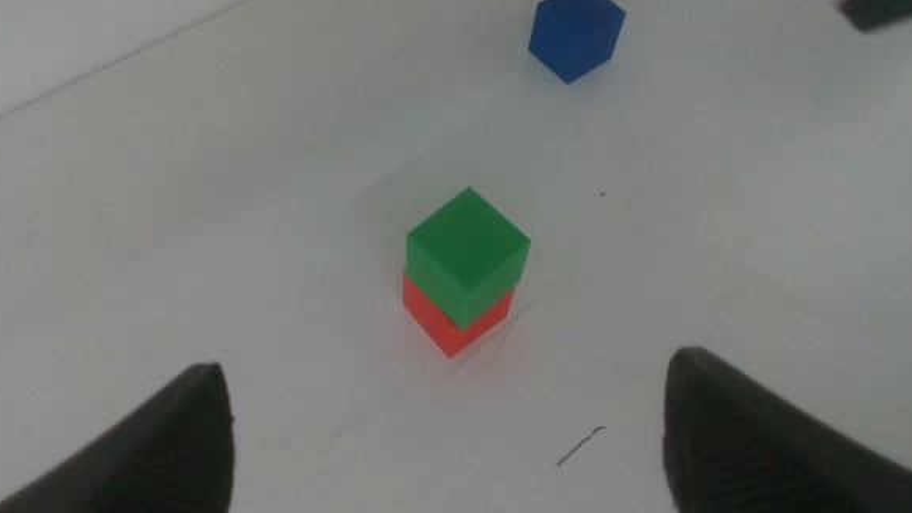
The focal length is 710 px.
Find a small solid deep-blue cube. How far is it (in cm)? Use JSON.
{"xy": [578, 18], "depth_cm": 57.8}
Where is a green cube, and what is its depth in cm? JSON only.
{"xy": [467, 246], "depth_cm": 38.6}
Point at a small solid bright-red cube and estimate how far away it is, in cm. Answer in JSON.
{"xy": [452, 339], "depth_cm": 44.3}
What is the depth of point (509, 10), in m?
0.661
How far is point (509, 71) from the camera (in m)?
0.617
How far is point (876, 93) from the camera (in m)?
0.597
